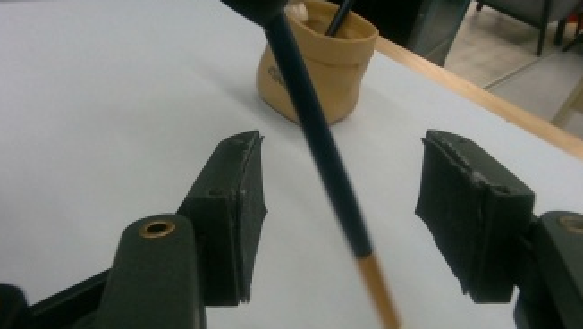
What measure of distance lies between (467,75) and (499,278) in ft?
8.298

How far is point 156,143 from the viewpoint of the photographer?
0.264 m

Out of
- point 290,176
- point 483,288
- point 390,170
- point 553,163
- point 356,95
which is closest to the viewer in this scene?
point 483,288

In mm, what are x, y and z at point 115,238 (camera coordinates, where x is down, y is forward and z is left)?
(38, 202, 89)

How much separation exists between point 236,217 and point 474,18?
12.803 ft

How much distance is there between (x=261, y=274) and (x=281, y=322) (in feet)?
0.091

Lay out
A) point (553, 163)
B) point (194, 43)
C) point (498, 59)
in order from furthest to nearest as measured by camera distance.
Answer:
point (498, 59) > point (194, 43) > point (553, 163)

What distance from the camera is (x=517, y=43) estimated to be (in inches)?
118.73

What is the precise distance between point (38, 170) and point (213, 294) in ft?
0.645

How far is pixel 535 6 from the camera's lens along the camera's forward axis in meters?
2.778

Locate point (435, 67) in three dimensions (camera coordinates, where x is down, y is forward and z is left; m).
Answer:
(-0.130, 0.511, -0.193)

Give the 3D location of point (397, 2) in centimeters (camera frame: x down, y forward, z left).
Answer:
(-58.1, 138.4, -38.4)

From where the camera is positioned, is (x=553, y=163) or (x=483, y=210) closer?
(x=483, y=210)

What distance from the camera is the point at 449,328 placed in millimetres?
192

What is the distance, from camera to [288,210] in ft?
0.778

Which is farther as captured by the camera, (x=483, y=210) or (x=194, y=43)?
(x=194, y=43)

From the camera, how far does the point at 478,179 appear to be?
0.079m

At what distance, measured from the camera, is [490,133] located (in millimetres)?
355

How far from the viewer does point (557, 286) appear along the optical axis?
0.195 ft

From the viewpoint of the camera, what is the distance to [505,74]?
2.464 metres

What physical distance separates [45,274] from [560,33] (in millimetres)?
4003

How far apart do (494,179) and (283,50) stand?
57mm

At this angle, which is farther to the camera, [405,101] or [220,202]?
[405,101]
